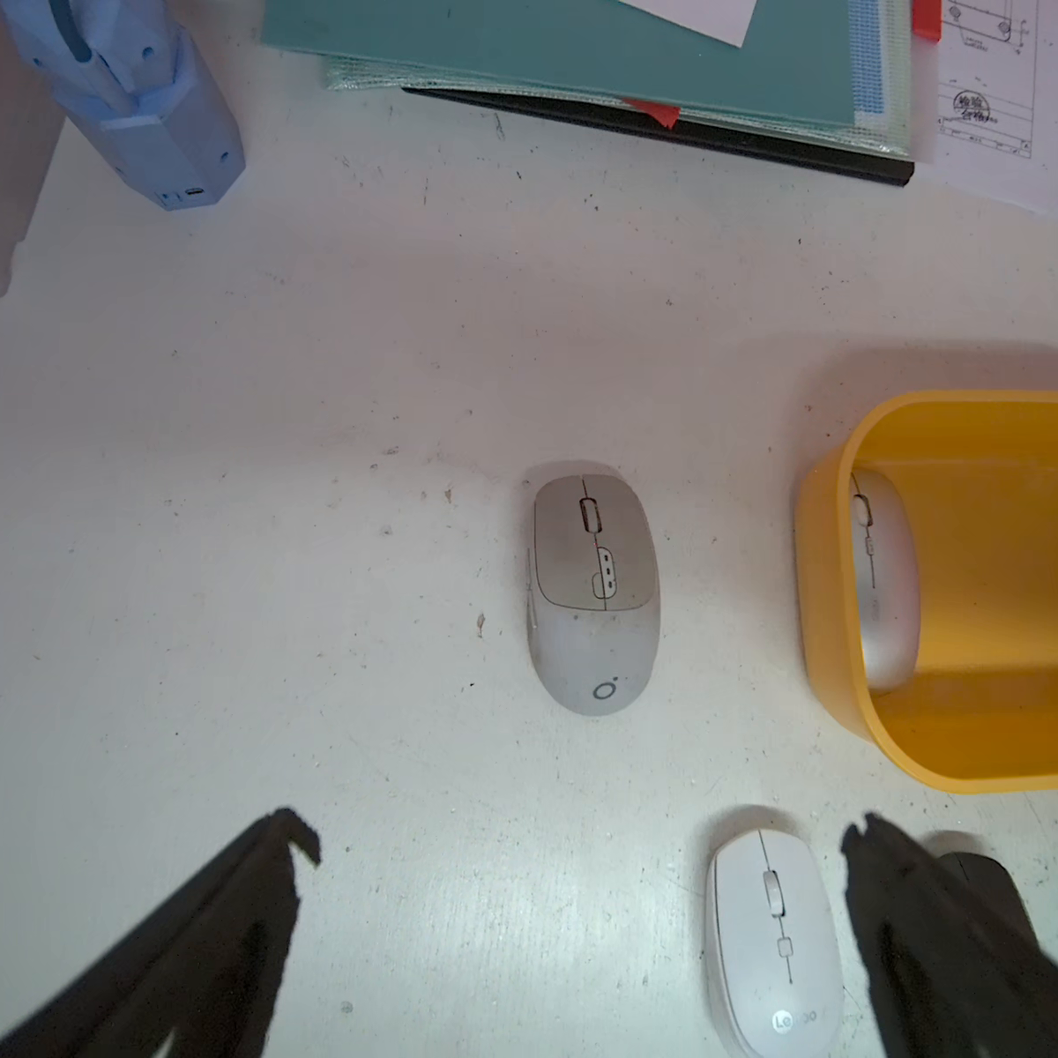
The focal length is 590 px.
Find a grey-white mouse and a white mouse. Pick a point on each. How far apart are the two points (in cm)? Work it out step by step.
Grey-white mouse: at (594, 592), depth ≈ 26.6 cm
White mouse: at (771, 945), depth ≈ 27.9 cm
Difference across the image ≈ 17.8 cm
Depth difference = 27.9 - 26.6 = 1.3 cm
Straight-line distance = √(difference across the image² + depth difference²) = √(17.8² + 1.3²) = 17.8 cm
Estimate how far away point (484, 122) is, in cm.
33.1
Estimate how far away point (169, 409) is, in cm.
29.0
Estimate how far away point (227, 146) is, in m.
0.293
